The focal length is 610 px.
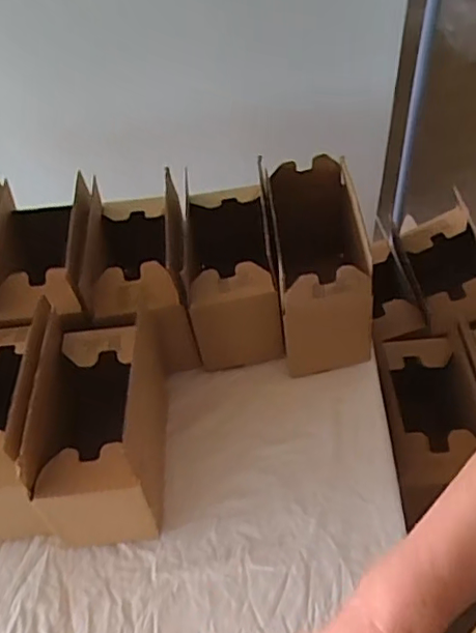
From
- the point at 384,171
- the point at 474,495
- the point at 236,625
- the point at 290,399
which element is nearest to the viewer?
the point at 474,495

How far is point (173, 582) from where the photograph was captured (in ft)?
2.05

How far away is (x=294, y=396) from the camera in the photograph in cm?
75.9

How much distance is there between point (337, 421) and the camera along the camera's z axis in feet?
2.39

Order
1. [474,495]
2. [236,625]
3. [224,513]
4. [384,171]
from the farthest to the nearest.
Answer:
[384,171] > [224,513] > [236,625] > [474,495]

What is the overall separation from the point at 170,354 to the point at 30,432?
22.9 centimetres

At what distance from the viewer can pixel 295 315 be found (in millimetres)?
675

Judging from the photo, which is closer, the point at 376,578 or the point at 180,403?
the point at 376,578

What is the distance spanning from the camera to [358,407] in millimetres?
737

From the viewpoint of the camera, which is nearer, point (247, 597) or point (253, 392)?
point (247, 597)

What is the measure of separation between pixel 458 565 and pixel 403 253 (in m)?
0.77

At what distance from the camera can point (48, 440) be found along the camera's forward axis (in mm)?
578

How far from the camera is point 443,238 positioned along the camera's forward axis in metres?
1.03

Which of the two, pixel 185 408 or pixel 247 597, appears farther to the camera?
pixel 185 408

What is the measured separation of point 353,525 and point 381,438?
11.4 cm

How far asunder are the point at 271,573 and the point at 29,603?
253 millimetres

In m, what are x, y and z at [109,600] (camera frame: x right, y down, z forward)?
(-0.133, 0.294, 0.619)

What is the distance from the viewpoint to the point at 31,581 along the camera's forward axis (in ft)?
2.08

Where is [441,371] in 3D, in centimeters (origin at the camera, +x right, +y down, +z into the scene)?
(28.5, 7.7, 84.1)

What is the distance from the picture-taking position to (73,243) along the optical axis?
68.7cm

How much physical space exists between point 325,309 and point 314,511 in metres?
0.22

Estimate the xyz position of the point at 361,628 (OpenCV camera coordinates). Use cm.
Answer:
(6.7, 17.0, 32.3)

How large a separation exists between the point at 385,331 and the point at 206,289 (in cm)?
34.1
